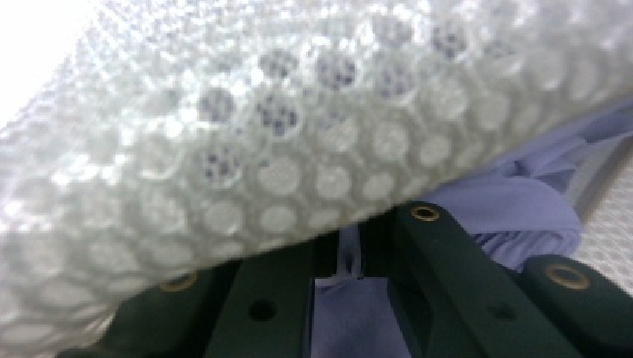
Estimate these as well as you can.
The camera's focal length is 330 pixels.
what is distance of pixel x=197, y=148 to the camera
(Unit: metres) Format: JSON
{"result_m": 0.054}
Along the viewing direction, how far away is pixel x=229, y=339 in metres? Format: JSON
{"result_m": 0.049}
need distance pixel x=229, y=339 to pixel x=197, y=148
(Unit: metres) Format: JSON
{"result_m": 0.031}
